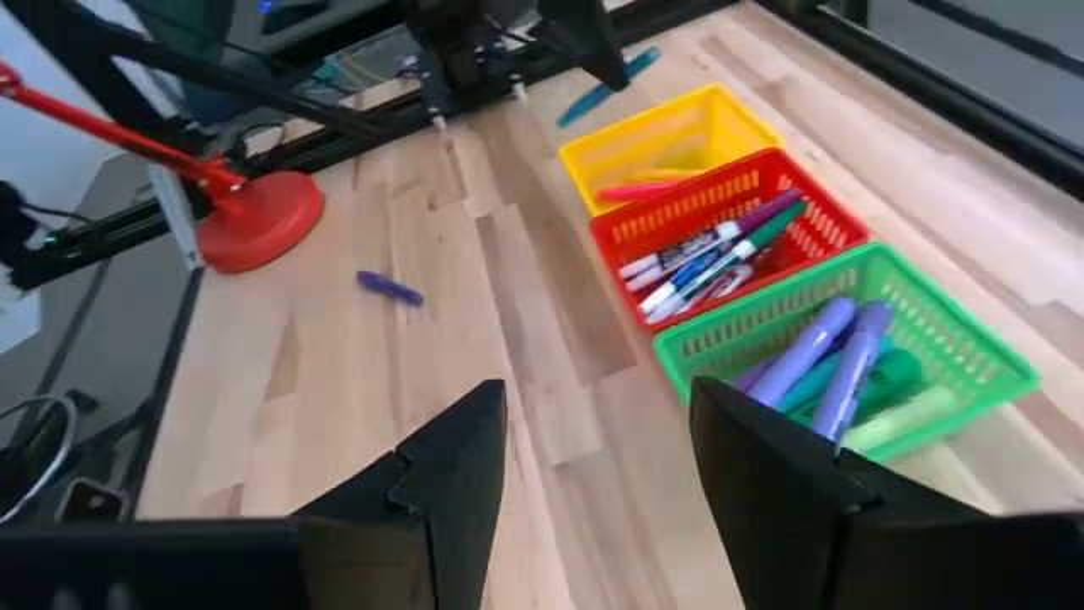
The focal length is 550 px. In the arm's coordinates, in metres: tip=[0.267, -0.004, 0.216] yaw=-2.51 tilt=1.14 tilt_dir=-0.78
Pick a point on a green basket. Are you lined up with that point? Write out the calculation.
Green basket: pixel (747, 331)
Where the gripper would land, going straight down: below the image
Offset right in the image: about 0.052 m
Offset up in the image: about 0.157 m
Image right, in the arm's axes = (cos(yaw), sin(yaw)) = (cos(-2.51), sin(-2.51)) = (-0.807, -0.590)
Image up, in the arm's axes = (-sin(yaw), cos(yaw)) = (0.590, -0.807)
Move = offset right * image right + offset up * image up = 0.052 * (-0.807, -0.590) + 0.157 * (0.590, -0.807) = (0.051, -0.157) m
New position = tip + move = (0.267, -0.004) + (0.051, -0.157) = (0.318, -0.161) m
Distance to move = sqrt(0.051^2 + (-0.157)^2) = 0.165 m
Lined up (within 0.02 m)? 0.165 >= 0.02, so no
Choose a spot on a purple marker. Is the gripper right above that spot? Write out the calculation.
Purple marker: pixel (837, 407)
Where the gripper would land, going straight down: below the image
Offset right in the image: about 0.084 m
Offset up in the image: about 0.097 m
Image right, in the arm's axes = (cos(yaw), sin(yaw)) = (cos(-2.51), sin(-2.51)) = (-0.807, -0.590)
Image up, in the arm's axes = (-sin(yaw), cos(yaw)) = (0.590, -0.807)
Move = offset right * image right + offset up * image up = 0.084 * (-0.807, -0.590) + 0.097 * (0.590, -0.807) = (-0.011, -0.128) m
New position = tip + move = (0.267, -0.004) + (-0.011, -0.128) = (0.256, -0.132) m
Distance to move = sqrt((-0.011)^2 + (-0.128)^2) = 0.128 m
Lined up (within 0.02 m)? 0.128 >= 0.02, so no
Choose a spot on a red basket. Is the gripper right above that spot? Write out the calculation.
Red basket: pixel (649, 226)
Where the gripper would land, going straight down: below the image
Offset right in the image: about 0.004 m
Offset up in the image: about 0.267 m
Image right, in the arm's axes = (cos(yaw), sin(yaw)) = (cos(-2.51), sin(-2.51)) = (-0.807, -0.590)
Image up, in the arm's axes = (-sin(yaw), cos(yaw)) = (0.590, -0.807)
Move = offset right * image right + offset up * image up = 0.004 * (-0.807, -0.590) + 0.267 * (0.590, -0.807) = (0.154, -0.218) m
New position = tip + move = (0.267, -0.004) + (0.154, -0.218) = (0.421, -0.222) m
Distance to move = sqrt(0.154^2 + (-0.218)^2) = 0.267 m
Lined up (within 0.02 m)? 0.267 >= 0.02, so no
